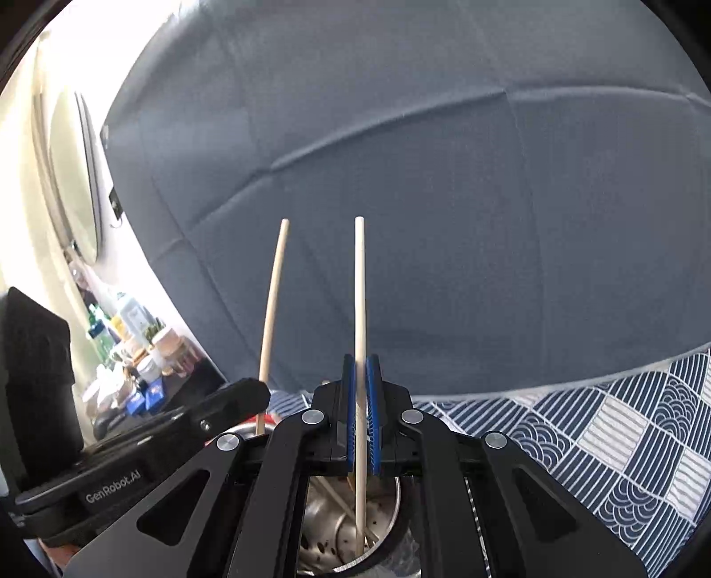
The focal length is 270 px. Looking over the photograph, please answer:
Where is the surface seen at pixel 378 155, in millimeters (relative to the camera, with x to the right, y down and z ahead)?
(19, -108, 190)

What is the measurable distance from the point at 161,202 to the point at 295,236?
0.793 feet

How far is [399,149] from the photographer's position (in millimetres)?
182

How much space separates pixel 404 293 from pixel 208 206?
244mm

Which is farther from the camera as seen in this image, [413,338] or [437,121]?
[413,338]

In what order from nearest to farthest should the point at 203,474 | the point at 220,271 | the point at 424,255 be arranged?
the point at 203,474, the point at 424,255, the point at 220,271

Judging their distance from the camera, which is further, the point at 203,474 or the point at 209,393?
the point at 209,393

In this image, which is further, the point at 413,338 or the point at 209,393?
the point at 209,393

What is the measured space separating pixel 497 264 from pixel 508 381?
0.155 m

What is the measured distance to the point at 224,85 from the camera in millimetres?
187

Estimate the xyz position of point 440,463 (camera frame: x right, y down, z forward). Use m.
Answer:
(0.022, 0.043, 0.059)

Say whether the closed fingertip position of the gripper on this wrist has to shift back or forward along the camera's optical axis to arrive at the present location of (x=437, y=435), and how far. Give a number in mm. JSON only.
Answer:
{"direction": "back", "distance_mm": 59}

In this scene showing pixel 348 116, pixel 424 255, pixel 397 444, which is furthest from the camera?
pixel 424 255

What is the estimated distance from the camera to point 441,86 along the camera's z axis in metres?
0.143

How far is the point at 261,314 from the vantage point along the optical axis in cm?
35.0

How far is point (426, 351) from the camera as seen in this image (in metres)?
0.288

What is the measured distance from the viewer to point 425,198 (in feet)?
0.647

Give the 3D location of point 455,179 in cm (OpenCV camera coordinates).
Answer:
(7.5, -8.7, 18.0)

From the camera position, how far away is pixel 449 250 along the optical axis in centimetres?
21.4

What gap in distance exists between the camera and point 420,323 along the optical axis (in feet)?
0.881

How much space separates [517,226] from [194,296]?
1.490ft

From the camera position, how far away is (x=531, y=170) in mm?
153

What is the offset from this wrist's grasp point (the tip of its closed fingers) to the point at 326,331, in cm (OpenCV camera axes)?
(-3.4, 0.4, 19.2)

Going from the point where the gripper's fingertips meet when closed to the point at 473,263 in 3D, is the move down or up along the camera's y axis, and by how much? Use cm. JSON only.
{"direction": "up", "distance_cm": 6.4}

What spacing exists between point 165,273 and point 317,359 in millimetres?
321

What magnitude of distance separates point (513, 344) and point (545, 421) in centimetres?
10.7

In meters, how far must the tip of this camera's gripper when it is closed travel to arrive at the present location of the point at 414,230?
0.134
